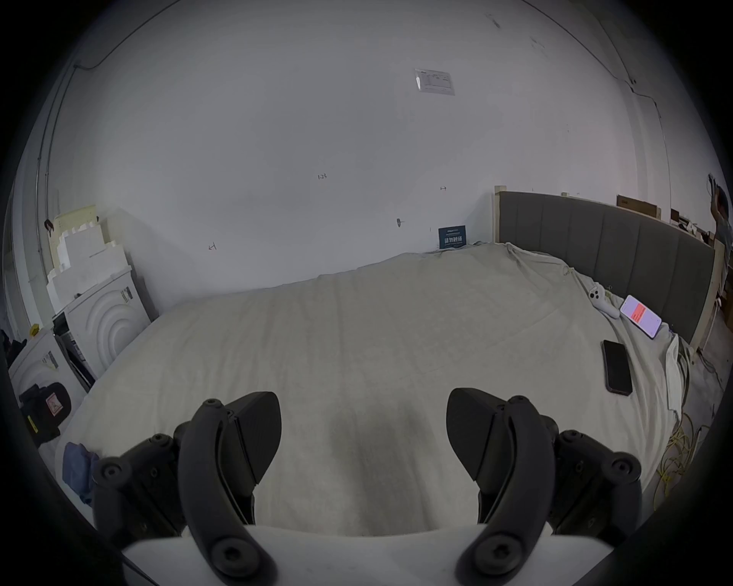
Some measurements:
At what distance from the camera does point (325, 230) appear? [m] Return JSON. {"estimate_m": 1.011}
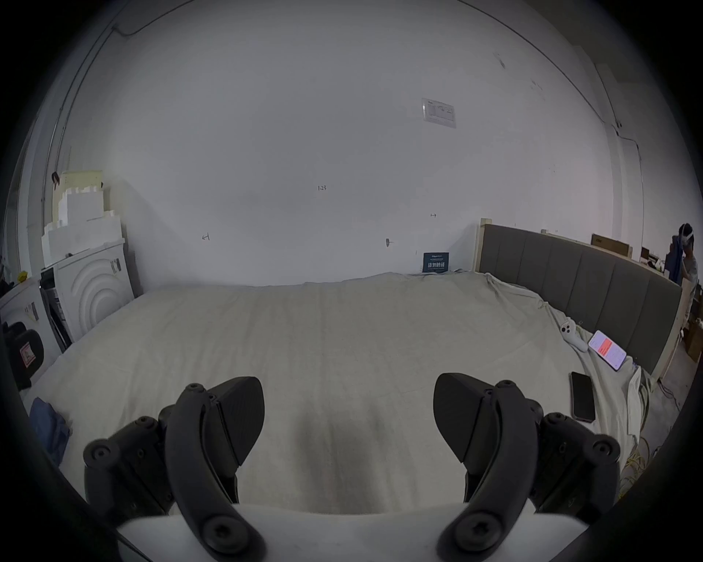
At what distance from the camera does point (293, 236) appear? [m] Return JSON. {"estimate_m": 0.999}
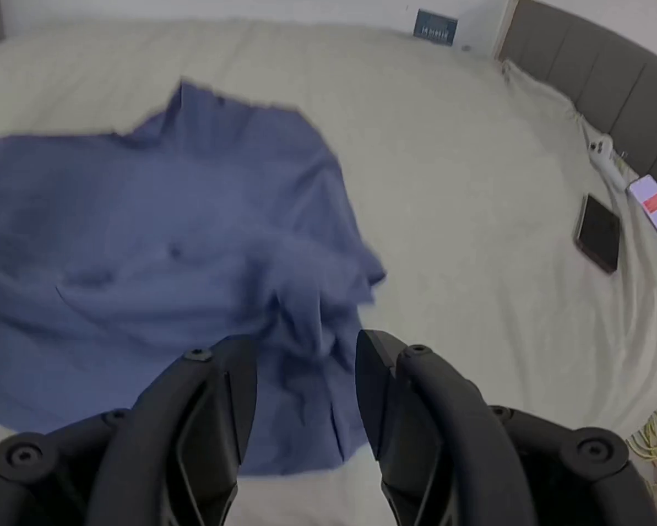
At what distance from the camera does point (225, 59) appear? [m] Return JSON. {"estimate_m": 0.477}
